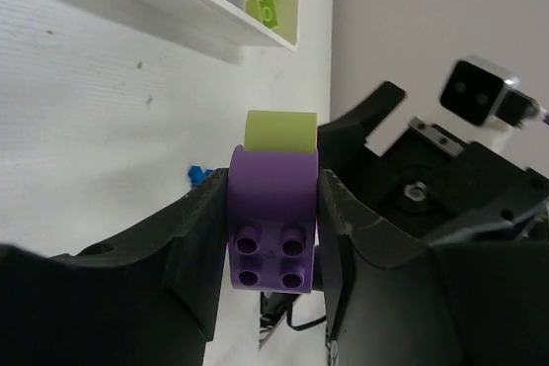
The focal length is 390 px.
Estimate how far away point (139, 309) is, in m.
0.057
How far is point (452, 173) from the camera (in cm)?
25.7
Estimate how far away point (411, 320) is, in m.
0.047
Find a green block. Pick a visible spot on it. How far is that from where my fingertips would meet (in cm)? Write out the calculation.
Where the fingertips would meet: pixel (279, 176), depth ≈ 14.9 cm
Green block: pixel (280, 132), depth ≈ 15.2 cm
Ahead = object depth - fingertip depth = 15.2 - 14.9 = 0.3 cm
Right of the fingertips ≈ 0.1 cm
Down from the fingertips ≈ -1.7 cm
Straight-line distance = √(ahead² + right² + down²) = √(0.3² + 0.1² + (-1.7)²) = 1.7 cm
